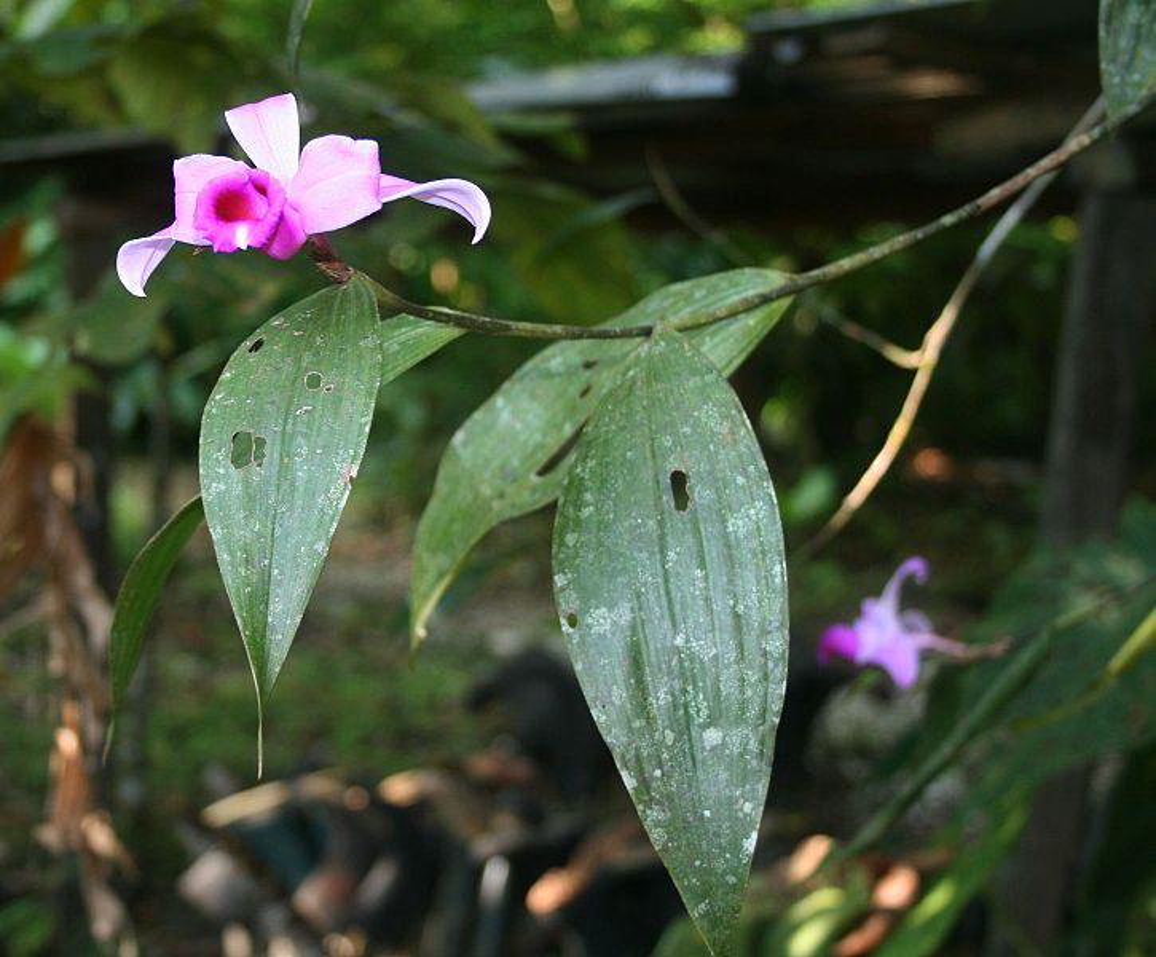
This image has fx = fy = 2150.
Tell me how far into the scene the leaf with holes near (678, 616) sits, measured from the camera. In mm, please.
629
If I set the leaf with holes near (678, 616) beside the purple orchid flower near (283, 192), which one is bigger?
leaf with holes
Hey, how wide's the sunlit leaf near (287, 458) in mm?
44
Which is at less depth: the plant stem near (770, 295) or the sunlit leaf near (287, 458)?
sunlit leaf
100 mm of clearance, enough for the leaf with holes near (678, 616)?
Yes.
